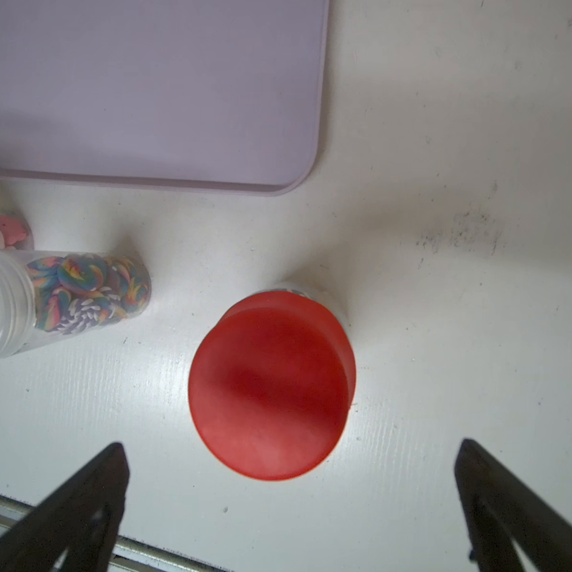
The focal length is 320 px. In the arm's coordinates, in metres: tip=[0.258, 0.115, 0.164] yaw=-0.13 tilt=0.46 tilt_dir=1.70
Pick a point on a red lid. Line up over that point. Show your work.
Red lid: at (272, 386)
Going straight down, the gripper lands at: (294, 419)
Offset right in the picture ≈ -0.008 m
Offset up in the picture ≈ 0.011 m
Picture right, in the arm's axes = (cos(yaw), sin(yaw)) = (cos(-0.13), sin(-0.13)) = (0.992, -0.130)
Picture up, in the arm's axes = (-sin(yaw), cos(yaw)) = (0.130, 0.992)
Move = offset right * picture right + offset up * picture up = -0.008 * (0.992, -0.130) + 0.011 * (0.130, 0.992) = (-0.007, 0.012) m
Target = tip + move = (0.258, 0.115) + (-0.007, 0.012) = (0.251, 0.127) m
Distance to move = sqrt((-0.007)^2 + 0.012^2) = 0.014 m
Lined up before moving (within 0.02 m)? 0.014 < 0.02, so yes
